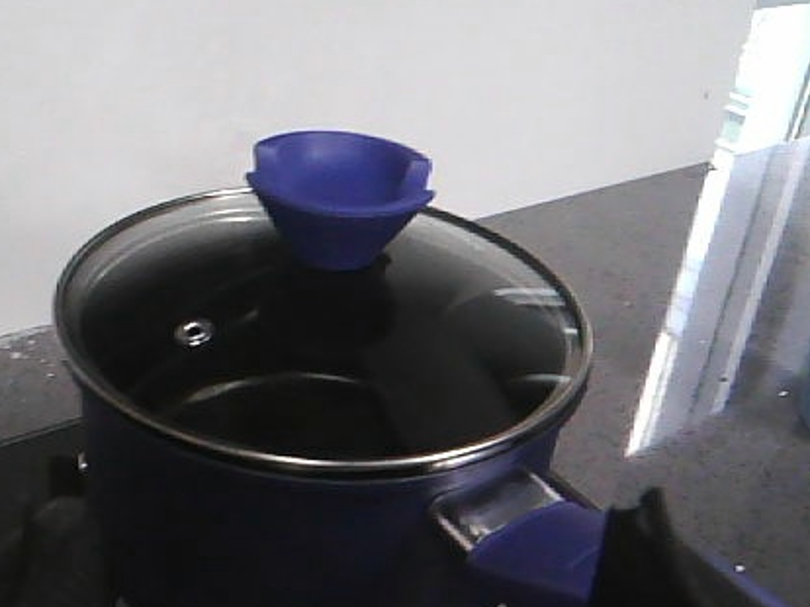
With respect to the TCP, which is closer, the lid knob or the pot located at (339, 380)? -> pot
